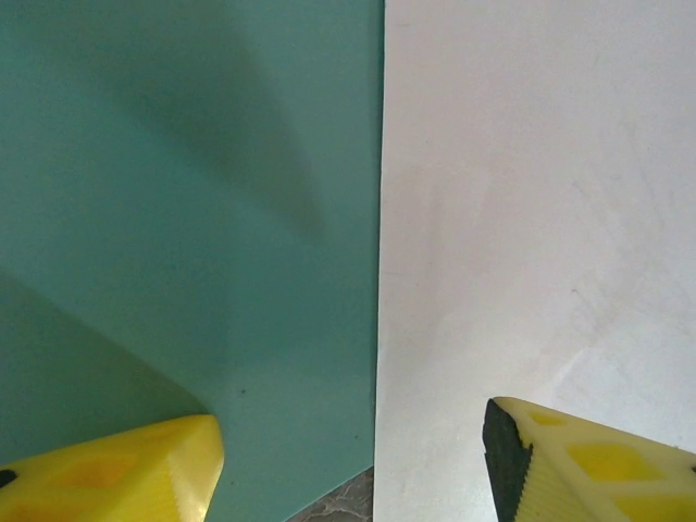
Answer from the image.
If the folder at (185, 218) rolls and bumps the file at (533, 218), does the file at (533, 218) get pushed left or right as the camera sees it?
right
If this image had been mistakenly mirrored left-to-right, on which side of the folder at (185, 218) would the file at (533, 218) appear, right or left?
left
